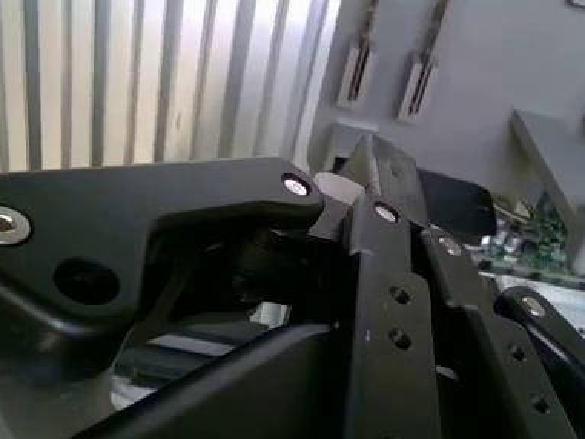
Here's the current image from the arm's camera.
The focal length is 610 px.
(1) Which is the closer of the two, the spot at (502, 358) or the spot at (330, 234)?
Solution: The spot at (502, 358), it seems.
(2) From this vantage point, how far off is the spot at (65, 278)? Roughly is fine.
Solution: Approximately 3 inches.
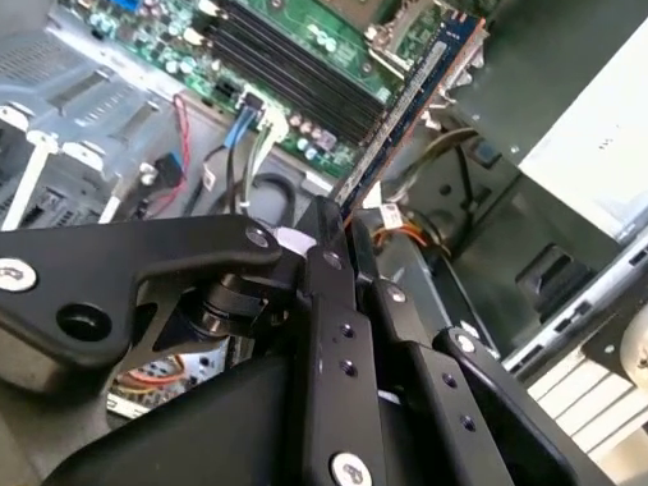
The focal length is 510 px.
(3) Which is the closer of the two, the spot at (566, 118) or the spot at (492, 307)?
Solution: The spot at (566, 118), it seems.
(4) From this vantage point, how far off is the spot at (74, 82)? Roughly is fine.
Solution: Approximately 12 inches.
